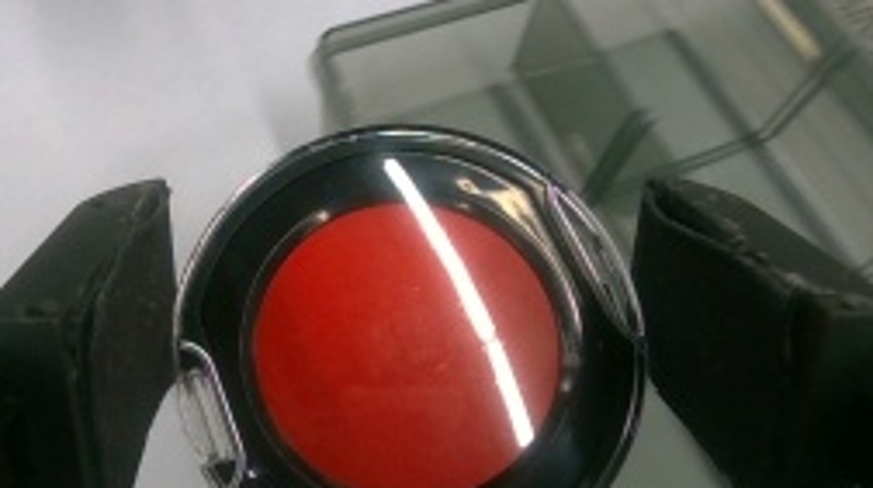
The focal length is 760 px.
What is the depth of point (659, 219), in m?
0.092
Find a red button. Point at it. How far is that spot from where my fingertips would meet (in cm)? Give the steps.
Where the fingertips would meet: pixel (408, 292), depth ≈ 11.2 cm
Red button: pixel (407, 361), depth ≈ 8.5 cm
Forward = object depth - fingertip depth = 8.5 - 11.2 = -2.7 cm
Right of the fingertips ≈ -0.2 cm
Down from the fingertips ≈ 0.6 cm
Distance = √(forward² + right² + down²) = √((-2.7)² + (-0.2)² + 0.6²) = 2.8 cm
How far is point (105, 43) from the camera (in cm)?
23.1
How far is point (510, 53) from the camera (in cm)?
22.2
